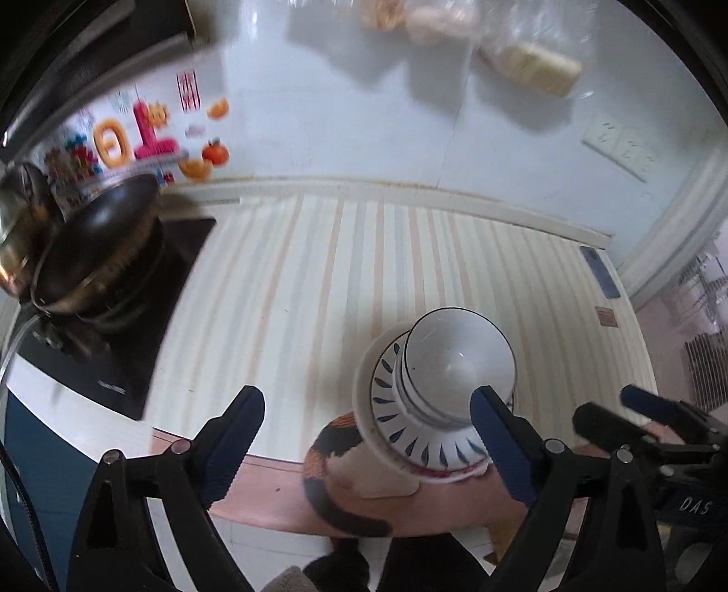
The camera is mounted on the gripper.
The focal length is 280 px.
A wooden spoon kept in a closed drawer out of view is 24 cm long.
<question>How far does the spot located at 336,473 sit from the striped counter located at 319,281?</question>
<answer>About 11.1 in apart.</answer>
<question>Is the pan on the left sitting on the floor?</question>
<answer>No, it's on the stove.</answer>
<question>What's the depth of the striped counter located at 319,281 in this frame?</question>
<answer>The striped counter located at 319,281 sits about 17.1 in away.</answer>
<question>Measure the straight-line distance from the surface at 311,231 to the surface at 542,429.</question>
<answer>My estimate is 20.3 in.</answer>
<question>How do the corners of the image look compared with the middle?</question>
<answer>The corners are darkened, while the middle is bright.</answer>
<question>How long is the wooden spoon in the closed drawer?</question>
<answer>24 cm</answer>
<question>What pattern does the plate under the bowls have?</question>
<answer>It has a ring of dark blue, leaf-like marks on a white background.</answer>
